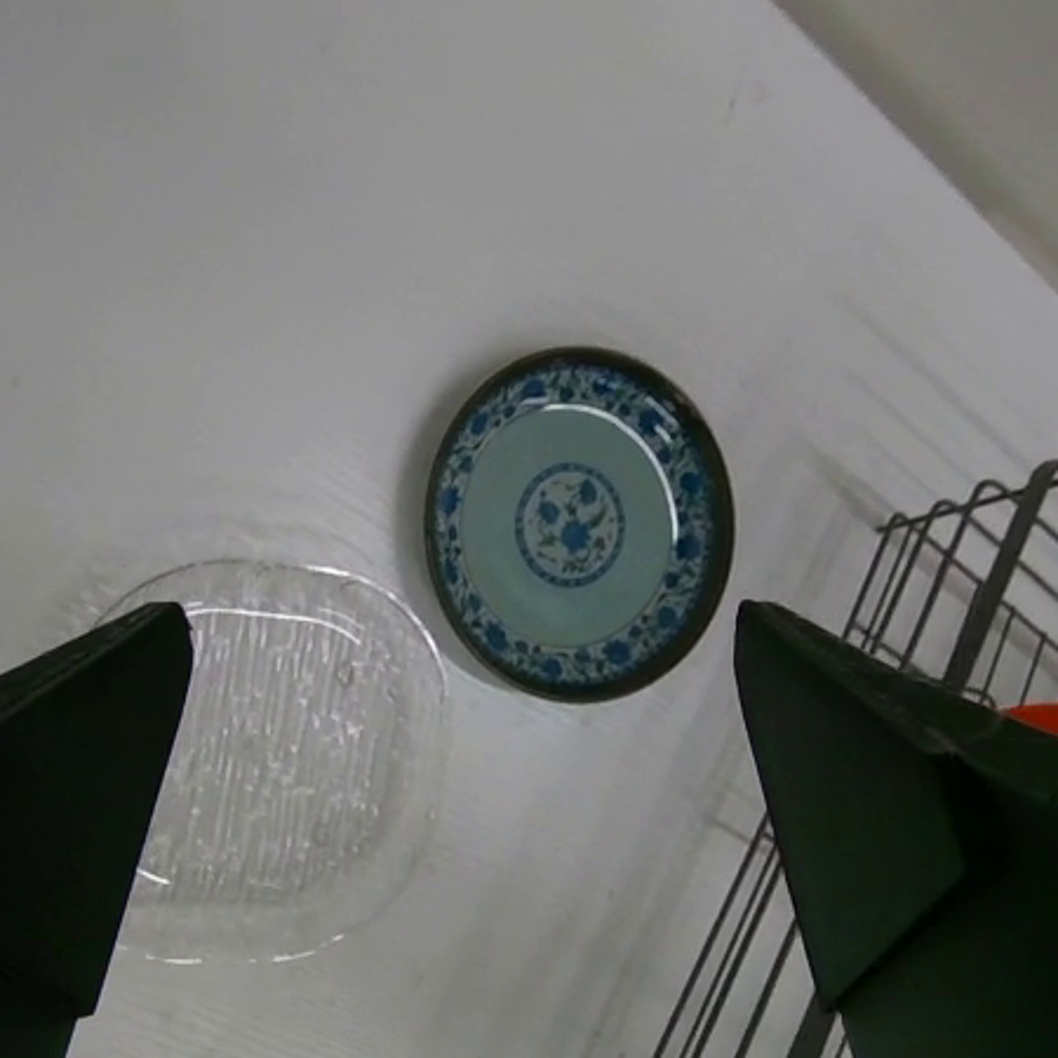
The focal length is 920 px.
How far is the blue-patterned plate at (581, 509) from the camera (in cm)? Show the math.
Real size: about 14.9 cm
Edge pixels: (580, 349), (580, 699)
Apparent size = 699 - 349 = 350 px
Distance from the camera = focal length * real size / apparent size = 920 * 14.9 / 350 = 39.2 cm
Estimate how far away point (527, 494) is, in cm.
39.1
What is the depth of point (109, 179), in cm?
32.7
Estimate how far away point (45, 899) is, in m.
0.10
